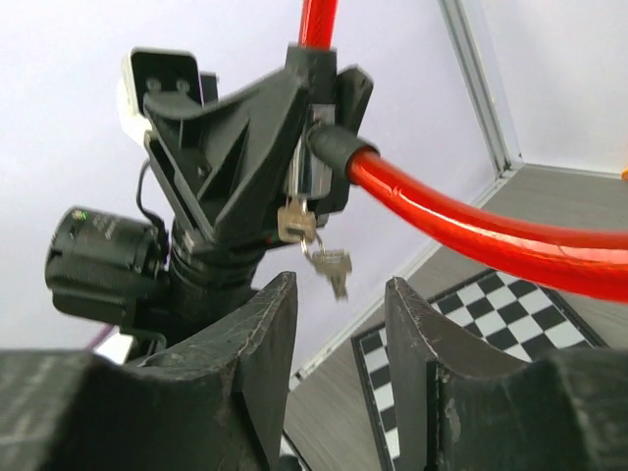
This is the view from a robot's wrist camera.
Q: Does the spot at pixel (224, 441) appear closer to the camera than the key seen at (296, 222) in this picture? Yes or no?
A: Yes
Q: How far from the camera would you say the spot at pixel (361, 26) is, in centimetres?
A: Approximately 71.3 centimetres.
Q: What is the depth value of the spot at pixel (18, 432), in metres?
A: Roughly 0.032 metres from the viewpoint.
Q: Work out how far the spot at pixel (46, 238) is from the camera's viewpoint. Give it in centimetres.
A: It's about 57.8 centimetres away.
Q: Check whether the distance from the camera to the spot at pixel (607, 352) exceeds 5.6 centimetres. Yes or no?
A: No
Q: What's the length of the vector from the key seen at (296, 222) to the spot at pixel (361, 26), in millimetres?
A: Estimated: 622 millimetres.
